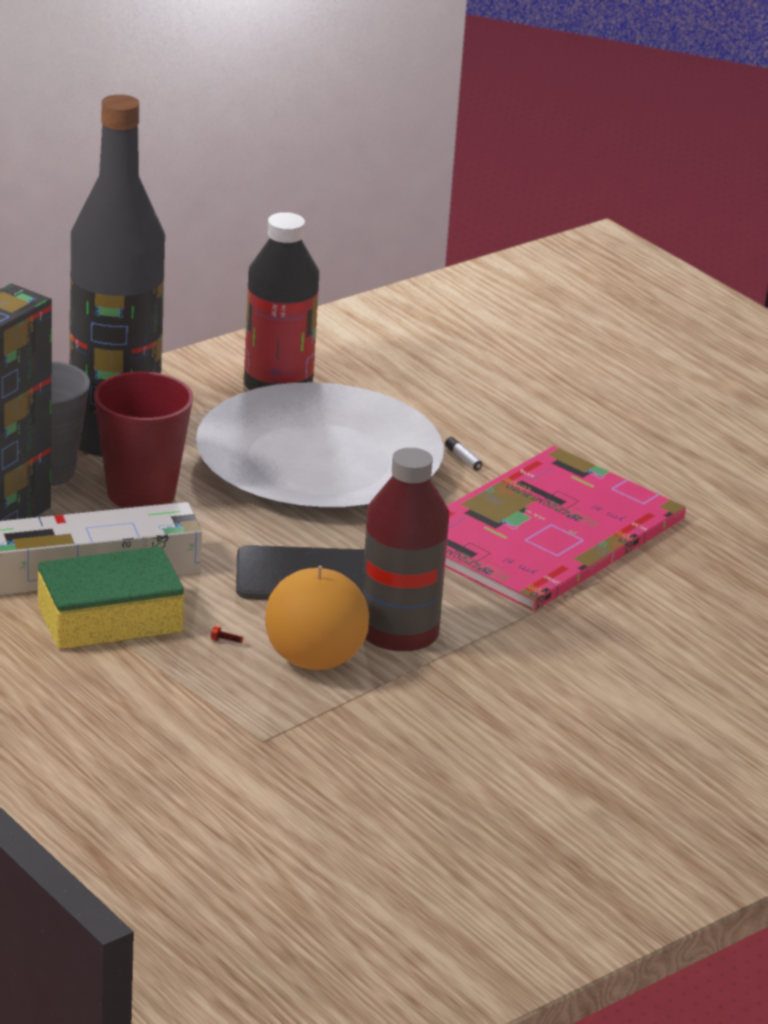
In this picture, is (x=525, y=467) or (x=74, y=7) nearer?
(x=525, y=467)

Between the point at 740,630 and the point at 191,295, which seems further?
the point at 191,295

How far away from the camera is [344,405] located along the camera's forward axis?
2.59 meters

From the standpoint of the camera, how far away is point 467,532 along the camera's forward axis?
242.6 centimetres

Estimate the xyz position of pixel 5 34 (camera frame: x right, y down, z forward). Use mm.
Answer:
(-338, -426, 2723)

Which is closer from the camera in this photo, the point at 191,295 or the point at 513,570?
the point at 513,570

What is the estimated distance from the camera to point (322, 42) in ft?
9.73

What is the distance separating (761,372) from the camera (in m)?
2.71

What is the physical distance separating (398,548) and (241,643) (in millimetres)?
142

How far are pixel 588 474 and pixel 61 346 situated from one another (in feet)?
2.12

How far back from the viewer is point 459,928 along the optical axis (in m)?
2.02

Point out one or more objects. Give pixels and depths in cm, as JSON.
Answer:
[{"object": "plate", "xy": [312, 442], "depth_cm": 254.7}, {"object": "bolt", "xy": [224, 635], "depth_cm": 228.4}]

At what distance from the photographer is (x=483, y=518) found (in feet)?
8.03

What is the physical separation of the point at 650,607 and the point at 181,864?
1.616 ft

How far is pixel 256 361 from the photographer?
2.60 m

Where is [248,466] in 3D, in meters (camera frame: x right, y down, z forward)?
(-0.111, -0.037, 2.504)

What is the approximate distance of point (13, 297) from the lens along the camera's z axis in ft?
7.67

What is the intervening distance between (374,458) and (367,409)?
0.222 ft
